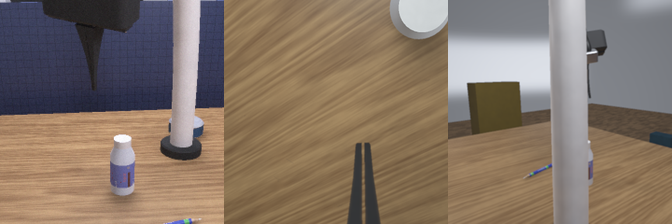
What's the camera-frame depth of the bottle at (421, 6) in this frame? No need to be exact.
The bottle at (421, 6) has a depth from the camera of 16 centimeters.
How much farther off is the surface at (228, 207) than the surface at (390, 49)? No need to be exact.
The difference in camera distance, the surface at (228, 207) minus the surface at (390, 49), is 12 centimeters.
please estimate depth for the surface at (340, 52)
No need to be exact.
The surface at (340, 52) appears at a camera distance of 28 centimeters.
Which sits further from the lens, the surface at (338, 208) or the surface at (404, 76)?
Of the surface at (404, 76) and the surface at (338, 208), the one with the larger depth is the surface at (338, 208).
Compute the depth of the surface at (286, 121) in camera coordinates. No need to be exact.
In this image, the depth of the surface at (286, 121) is roughly 32 centimeters.
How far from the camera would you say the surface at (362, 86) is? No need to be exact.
The range from the camera to the surface at (362, 86) is 29 centimeters.
